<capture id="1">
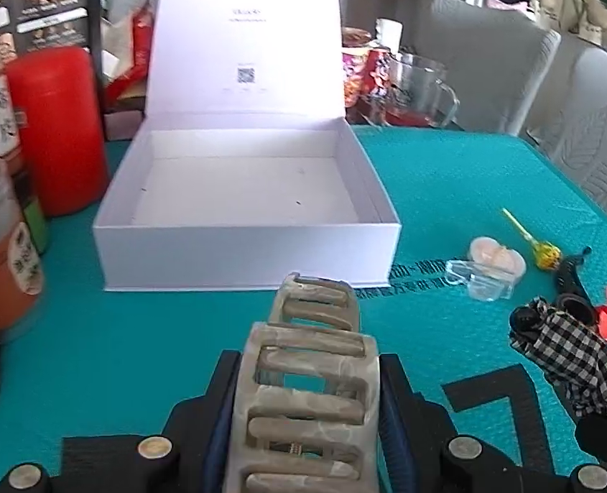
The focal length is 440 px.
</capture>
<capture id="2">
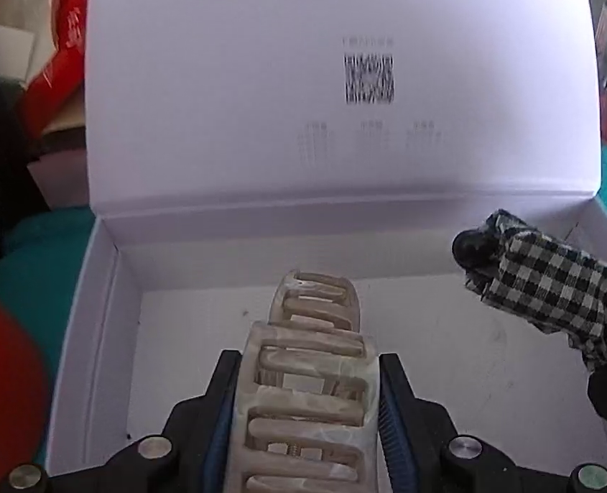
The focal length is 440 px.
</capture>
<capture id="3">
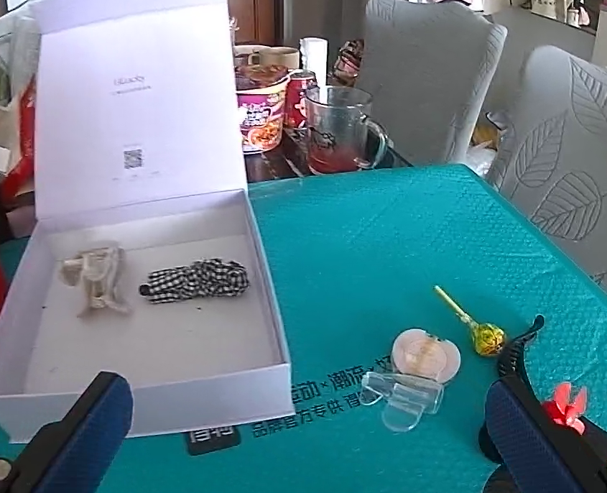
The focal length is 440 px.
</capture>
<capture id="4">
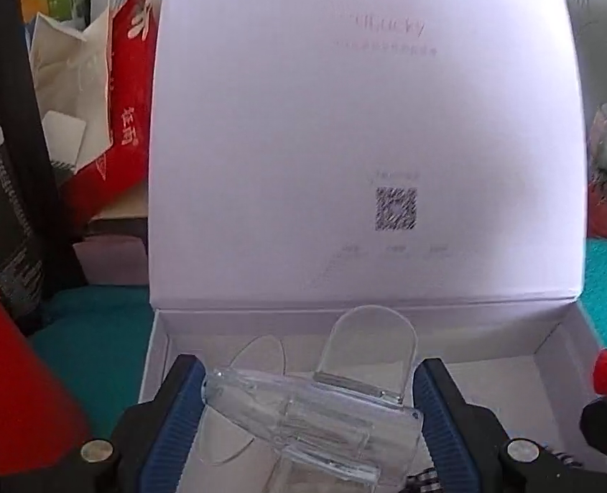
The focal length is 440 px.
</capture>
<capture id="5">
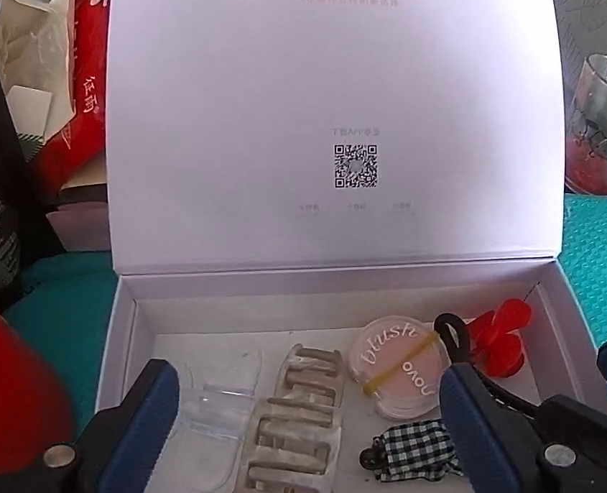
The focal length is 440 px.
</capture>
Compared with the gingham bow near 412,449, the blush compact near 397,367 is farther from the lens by 3.4 cm.
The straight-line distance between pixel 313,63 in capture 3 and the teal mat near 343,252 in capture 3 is 44.4 cm.
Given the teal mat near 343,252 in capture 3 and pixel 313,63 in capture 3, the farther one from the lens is pixel 313,63 in capture 3.
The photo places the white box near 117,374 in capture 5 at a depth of 16.9 cm.
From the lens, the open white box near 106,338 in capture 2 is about 15.2 cm away.
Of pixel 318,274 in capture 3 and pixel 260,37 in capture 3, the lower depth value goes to pixel 318,274 in capture 3.
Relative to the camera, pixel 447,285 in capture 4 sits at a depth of 19.7 cm.
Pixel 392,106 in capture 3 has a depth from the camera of 93.5 cm.
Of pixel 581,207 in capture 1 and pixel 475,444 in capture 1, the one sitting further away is pixel 581,207 in capture 1.
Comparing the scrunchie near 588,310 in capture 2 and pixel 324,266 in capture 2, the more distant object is pixel 324,266 in capture 2.
